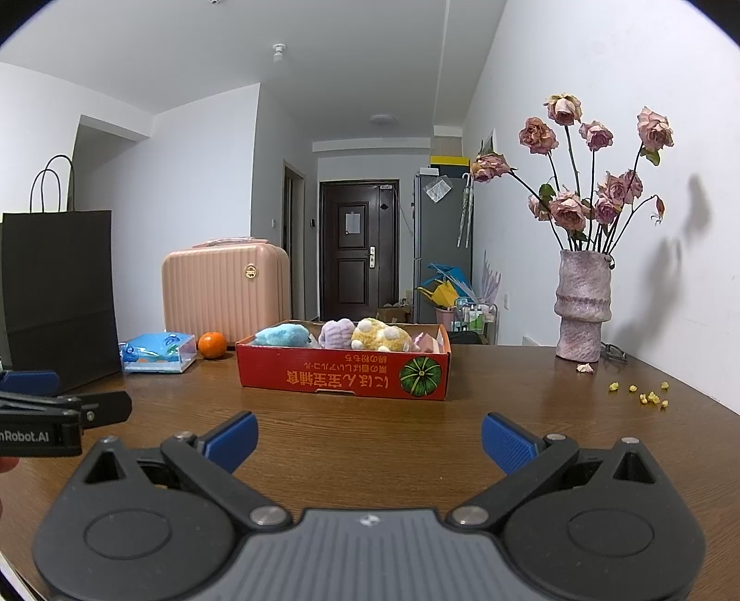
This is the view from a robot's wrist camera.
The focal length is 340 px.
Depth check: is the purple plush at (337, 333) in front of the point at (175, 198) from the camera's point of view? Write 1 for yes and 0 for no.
1
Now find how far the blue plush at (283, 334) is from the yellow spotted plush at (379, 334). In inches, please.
6.2 inches
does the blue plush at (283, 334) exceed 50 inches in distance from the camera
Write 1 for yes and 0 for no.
0
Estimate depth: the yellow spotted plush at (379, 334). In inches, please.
20.2 inches
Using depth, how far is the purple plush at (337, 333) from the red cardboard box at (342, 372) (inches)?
3.4 inches
